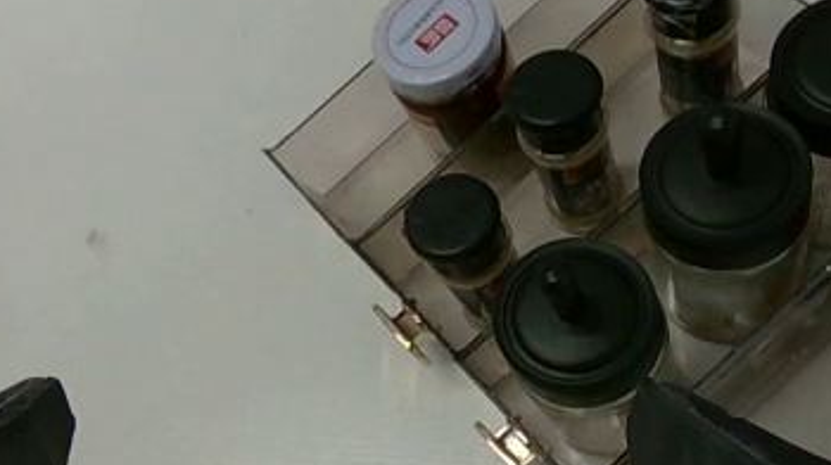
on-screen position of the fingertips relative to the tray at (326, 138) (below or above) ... below
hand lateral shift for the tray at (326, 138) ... 1.1 centimeters to the left
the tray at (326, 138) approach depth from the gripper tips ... 30.6 centimeters
